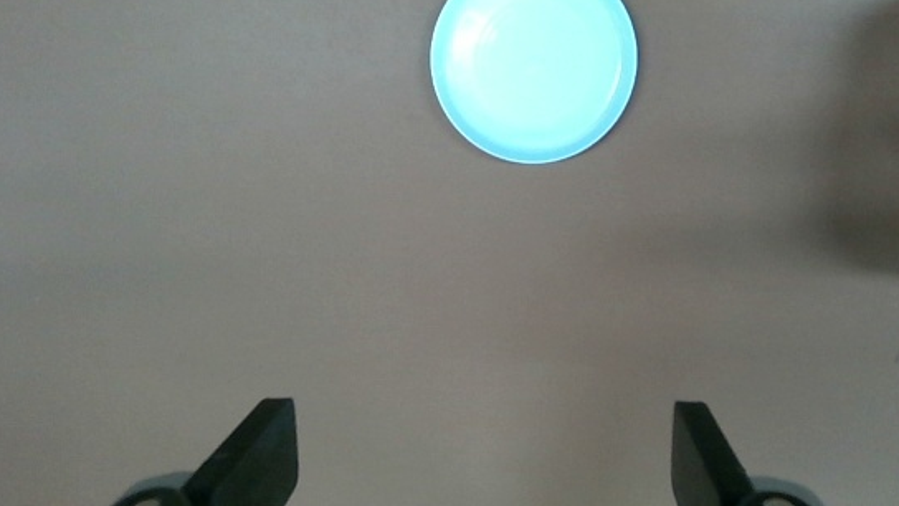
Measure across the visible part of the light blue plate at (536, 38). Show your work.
Physical size ≈ 18.6 cm
Edge pixels: (430, 58), (637, 58)
Size in pixels = 637 - 430 = 207 px
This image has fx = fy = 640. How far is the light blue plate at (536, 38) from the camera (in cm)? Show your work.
Distance from the camera = focal length · physical size / size in pixels = 640 · 18.6 / 207 = 57.5 cm
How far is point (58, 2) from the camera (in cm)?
60.7
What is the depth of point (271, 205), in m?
0.633
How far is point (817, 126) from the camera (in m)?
0.590
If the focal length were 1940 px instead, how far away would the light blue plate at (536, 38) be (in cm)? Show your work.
Distance from the camera = focal length · physical size / size in pixels = 1940 · 18.6 / 207 = 174.3 cm
